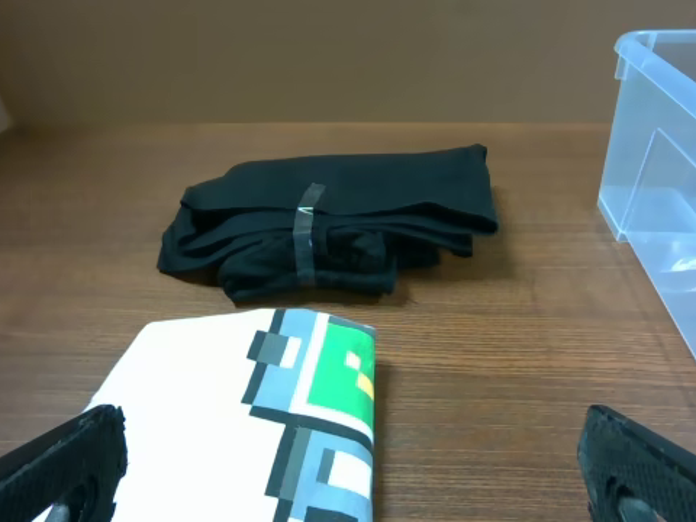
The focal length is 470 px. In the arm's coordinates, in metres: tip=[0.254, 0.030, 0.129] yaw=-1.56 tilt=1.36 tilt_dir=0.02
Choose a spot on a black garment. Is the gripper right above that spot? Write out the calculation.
Black garment: at (325, 225)
Where the gripper would land: below the picture
Gap right in the picture ≈ -0.025 m
Gap up in the picture ≈ 0.219 m
Picture right, in the arm's axes = (cos(yaw), sin(yaw)) = (cos(-1.56), sin(-1.56)) = (0.011, -1.000)
Picture up, in the arm's axes = (-sin(yaw), cos(yaw)) = (1.000, 0.011)
Move = gap right × picture right + gap up × picture up = -0.025 × (0.011, -1.000) + 0.219 × (1.000, 0.011) = (0.219, 0.027) m
New position = tip + move = (0.254, 0.030) + (0.219, 0.027) = (0.473, 0.057) m
Distance to move = √(0.219² + 0.027²) = 0.221 m
Lined up (within 0.02 m)? 0.221 ≥ 0.02, so no
